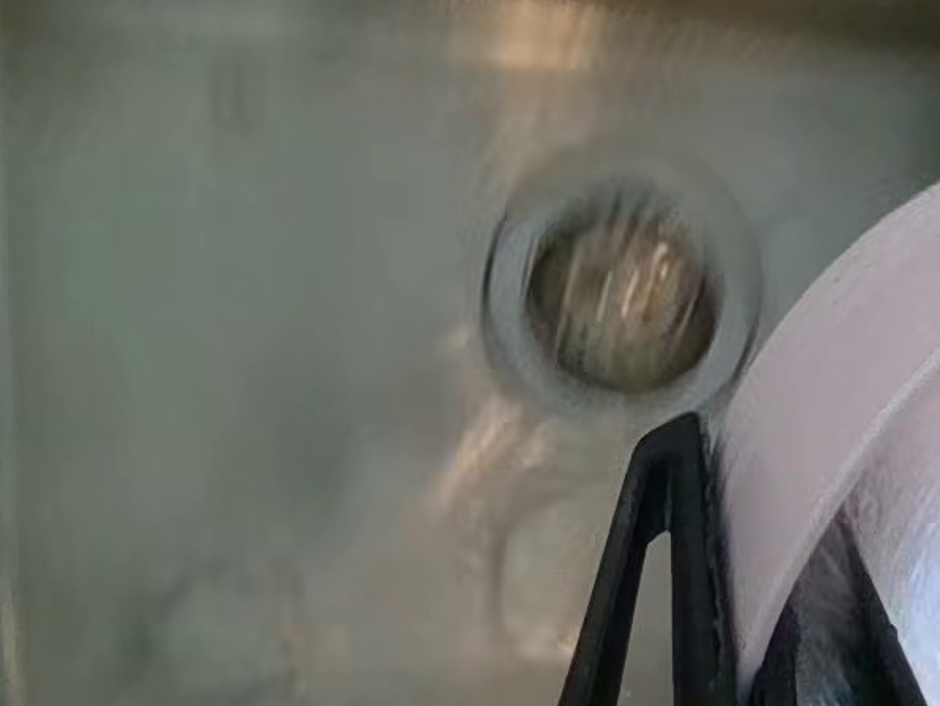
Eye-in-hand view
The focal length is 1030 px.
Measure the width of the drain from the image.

12cm.

